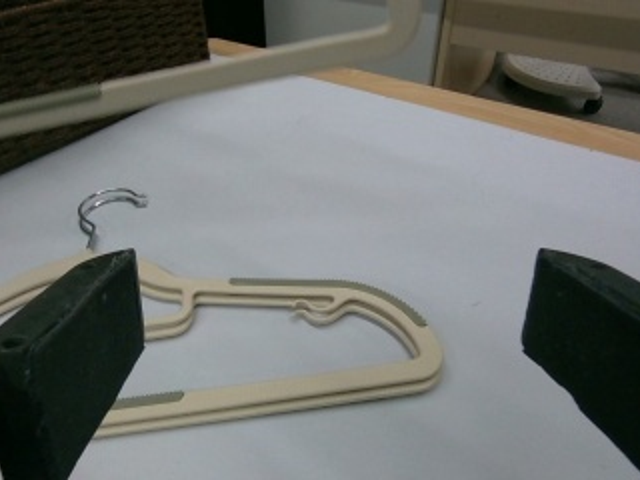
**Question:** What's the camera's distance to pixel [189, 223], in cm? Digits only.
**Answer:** 32.8

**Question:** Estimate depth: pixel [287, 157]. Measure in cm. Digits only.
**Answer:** 39.6

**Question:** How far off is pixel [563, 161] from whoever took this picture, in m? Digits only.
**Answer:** 0.375

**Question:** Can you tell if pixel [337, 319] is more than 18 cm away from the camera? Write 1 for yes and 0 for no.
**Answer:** 1

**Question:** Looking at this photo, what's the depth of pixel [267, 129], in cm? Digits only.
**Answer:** 43.6

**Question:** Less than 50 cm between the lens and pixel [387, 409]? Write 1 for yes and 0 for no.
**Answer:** 1

